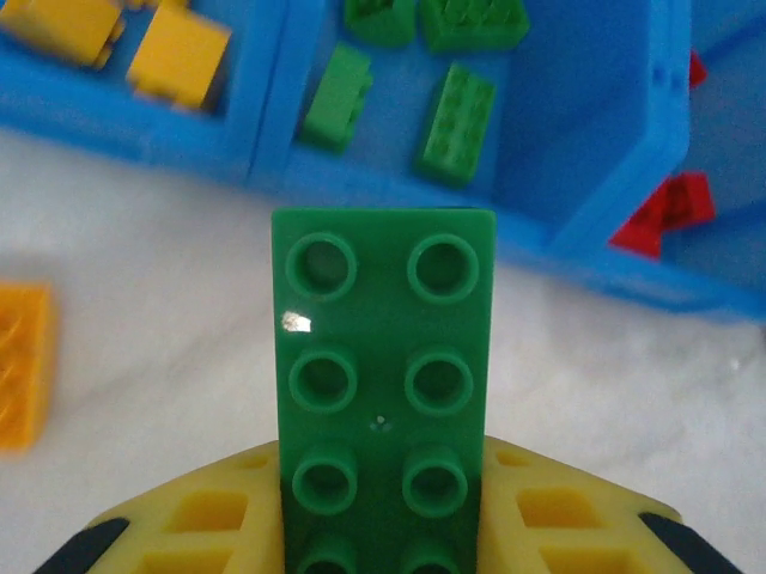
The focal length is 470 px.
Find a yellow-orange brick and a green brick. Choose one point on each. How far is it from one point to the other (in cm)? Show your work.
Yellow-orange brick: pixel (28, 310), depth: about 18.2 cm
Green brick: pixel (347, 80), depth: about 23.1 cm
Gap in the image plane: about 16.5 cm
Depth gap = 23.1 - 18.2 = 4.9 cm
Straight-line distance = sqrt(gap in the image plane^2 + depth gap^2) = sqrt(16.5^2 + 4.9^2) = 17.2 cm
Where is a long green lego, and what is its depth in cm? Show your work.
Pixel: (381, 23)
Opposite edges: (345, 23), (415, 23)
Apparent span = 415 - 345 = 70 px
Physical span: about 4.0 cm
Depth = focal length * physical span / apparent span = 470 * 4.0 / 70 = 26.9 cm
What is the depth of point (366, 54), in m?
0.273
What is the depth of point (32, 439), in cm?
18.1
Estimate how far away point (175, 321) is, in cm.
21.9
